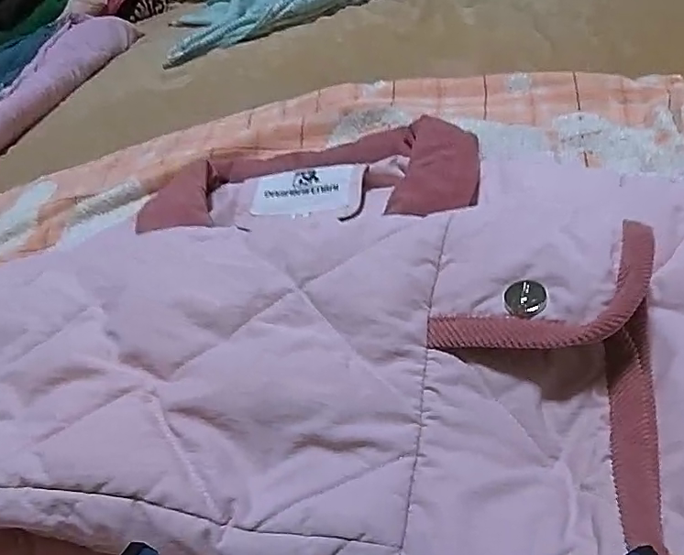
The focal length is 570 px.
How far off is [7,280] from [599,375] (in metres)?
0.336

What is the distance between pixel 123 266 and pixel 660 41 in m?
0.697

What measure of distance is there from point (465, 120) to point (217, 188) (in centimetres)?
20.9

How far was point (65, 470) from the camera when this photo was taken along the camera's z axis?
0.174m

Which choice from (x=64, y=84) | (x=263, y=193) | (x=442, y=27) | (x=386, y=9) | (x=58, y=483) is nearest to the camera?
(x=58, y=483)

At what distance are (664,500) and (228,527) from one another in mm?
138

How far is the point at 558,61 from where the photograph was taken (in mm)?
575

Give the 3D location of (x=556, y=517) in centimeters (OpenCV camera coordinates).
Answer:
(6.3, 6.9, 14.5)

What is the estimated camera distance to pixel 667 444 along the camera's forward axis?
156mm

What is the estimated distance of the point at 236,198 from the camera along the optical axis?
15.90 inches

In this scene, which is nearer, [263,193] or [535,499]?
[535,499]

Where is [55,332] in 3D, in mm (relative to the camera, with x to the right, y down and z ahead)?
(-135, 20, 240)

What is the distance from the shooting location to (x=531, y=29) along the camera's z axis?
69.1 cm

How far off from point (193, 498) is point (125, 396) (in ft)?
0.172

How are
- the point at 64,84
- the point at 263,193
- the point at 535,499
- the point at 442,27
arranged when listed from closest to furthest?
1. the point at 535,499
2. the point at 263,193
3. the point at 442,27
4. the point at 64,84

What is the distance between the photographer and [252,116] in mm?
586

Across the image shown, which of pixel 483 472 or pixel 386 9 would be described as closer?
pixel 483 472

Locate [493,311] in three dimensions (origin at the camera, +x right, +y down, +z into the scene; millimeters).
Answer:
(52, 11, 188)

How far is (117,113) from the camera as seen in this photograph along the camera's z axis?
0.803 m

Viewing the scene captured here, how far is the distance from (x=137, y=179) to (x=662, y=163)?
18.25 inches

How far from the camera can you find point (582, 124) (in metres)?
0.416

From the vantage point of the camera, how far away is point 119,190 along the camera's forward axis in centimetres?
51.6

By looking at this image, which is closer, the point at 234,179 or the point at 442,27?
the point at 234,179
